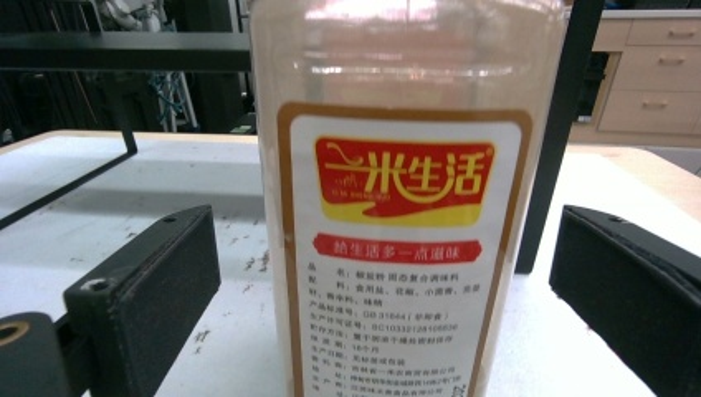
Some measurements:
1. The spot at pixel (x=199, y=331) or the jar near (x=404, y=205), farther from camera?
The spot at pixel (x=199, y=331).
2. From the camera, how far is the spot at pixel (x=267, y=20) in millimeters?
Around 78 mm.
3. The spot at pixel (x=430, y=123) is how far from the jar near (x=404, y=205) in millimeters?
Around 19 mm.
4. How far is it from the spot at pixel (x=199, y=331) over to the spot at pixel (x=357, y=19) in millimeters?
Around 203 mm.
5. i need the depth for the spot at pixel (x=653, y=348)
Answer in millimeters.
Around 66 mm.
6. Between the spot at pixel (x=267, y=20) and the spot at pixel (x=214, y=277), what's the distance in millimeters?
Around 63 mm.
